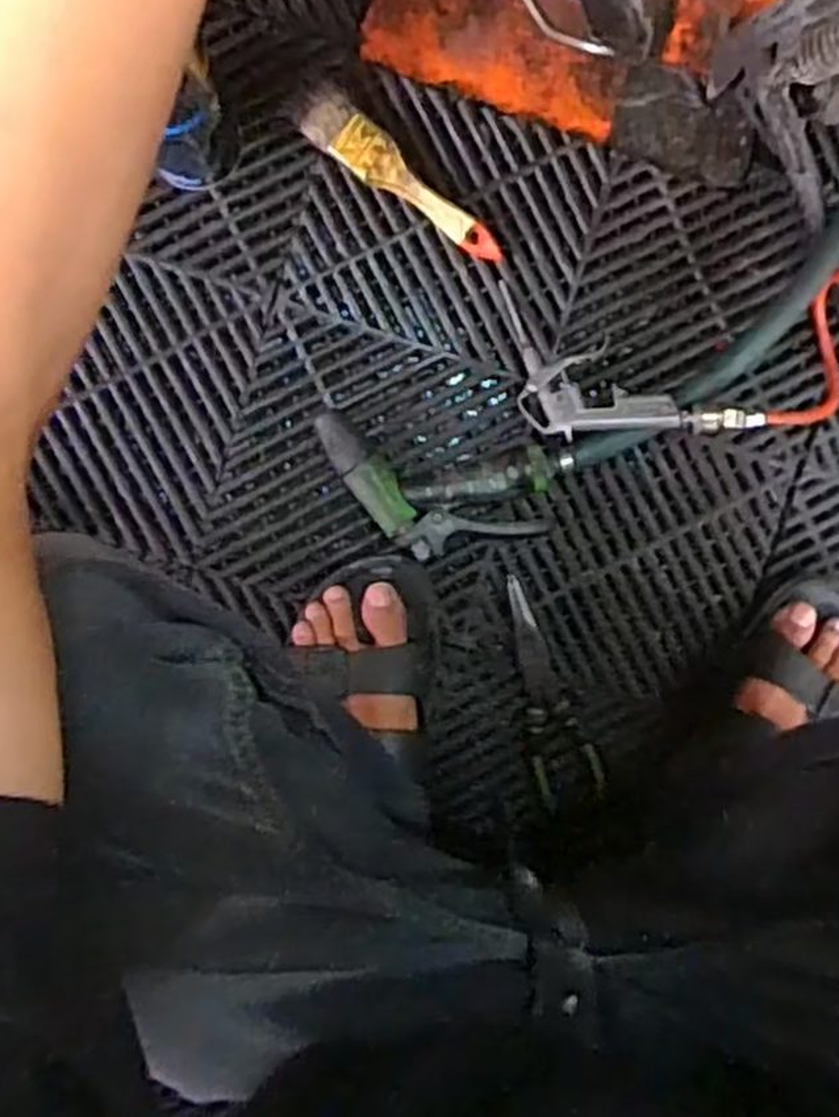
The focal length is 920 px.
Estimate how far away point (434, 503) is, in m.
0.640
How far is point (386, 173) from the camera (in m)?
0.640
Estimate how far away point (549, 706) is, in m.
0.655
